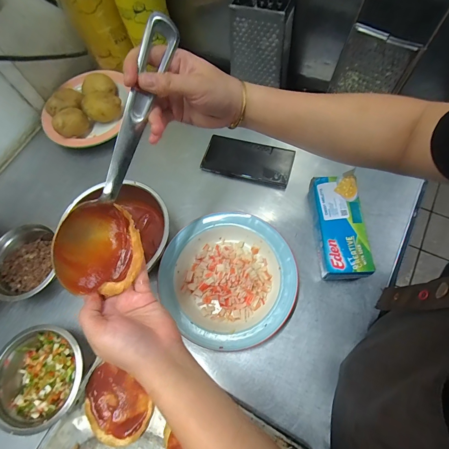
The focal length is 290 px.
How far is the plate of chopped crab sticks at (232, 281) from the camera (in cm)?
45.9
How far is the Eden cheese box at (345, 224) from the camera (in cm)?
46.6
